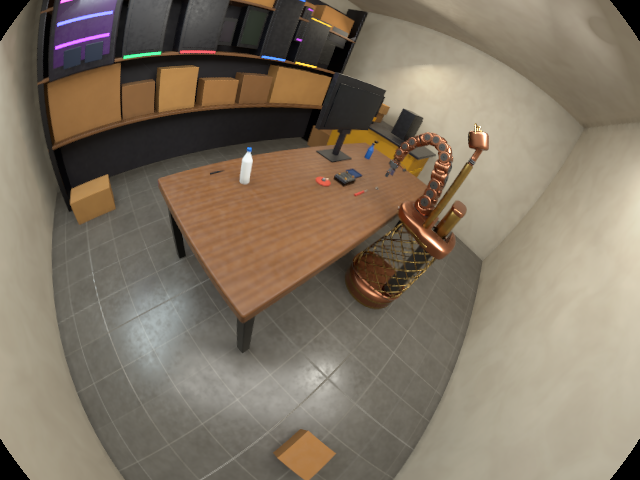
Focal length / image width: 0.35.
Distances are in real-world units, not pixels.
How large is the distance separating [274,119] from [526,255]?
4.265 metres

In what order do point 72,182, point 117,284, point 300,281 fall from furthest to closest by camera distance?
point 72,182, point 117,284, point 300,281

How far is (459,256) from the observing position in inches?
127.77

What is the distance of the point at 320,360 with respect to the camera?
5.088ft

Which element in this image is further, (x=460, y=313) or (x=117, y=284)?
(x=460, y=313)

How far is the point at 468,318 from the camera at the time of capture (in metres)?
2.334

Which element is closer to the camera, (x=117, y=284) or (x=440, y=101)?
(x=117, y=284)

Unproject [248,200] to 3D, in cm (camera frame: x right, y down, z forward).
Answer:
(-43.0, -23.7, 130.5)

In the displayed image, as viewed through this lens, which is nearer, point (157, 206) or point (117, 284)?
point (117, 284)

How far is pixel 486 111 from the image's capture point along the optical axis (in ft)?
8.226

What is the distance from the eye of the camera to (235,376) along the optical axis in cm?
127.1

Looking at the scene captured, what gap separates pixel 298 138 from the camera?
4318 millimetres

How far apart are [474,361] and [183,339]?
96.89 inches

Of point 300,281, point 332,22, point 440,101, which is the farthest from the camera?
point 440,101

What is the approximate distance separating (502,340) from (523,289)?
0.626m

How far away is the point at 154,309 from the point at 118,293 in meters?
0.381

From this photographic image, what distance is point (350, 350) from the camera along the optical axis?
167.9cm

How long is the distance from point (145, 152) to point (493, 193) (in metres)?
5.222

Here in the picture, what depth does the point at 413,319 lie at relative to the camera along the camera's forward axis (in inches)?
82.21

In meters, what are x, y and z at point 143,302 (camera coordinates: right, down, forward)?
(-1.368, 0.484, 1.341)

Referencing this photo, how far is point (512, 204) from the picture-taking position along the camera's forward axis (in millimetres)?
2774

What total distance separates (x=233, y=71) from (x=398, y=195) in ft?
8.696

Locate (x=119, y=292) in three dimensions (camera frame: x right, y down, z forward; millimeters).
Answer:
(-1614, 423, 1288)
